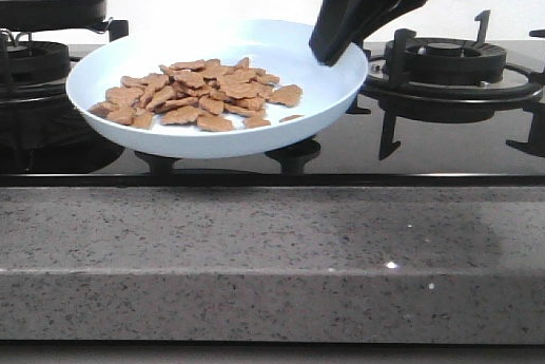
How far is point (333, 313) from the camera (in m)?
0.239
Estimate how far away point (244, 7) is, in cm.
76.4
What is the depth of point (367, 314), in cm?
24.0
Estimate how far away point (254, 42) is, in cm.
39.6
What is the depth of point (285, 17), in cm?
76.9
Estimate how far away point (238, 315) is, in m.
0.241
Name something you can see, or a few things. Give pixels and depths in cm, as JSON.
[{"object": "brown meat slices pile", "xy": [222, 95], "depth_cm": 30.2}]
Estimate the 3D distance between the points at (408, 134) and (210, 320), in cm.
35.4
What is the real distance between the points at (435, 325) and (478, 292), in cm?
2.4
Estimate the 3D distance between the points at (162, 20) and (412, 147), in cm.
43.8
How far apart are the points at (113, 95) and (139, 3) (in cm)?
50.1
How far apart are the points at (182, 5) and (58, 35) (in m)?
0.195
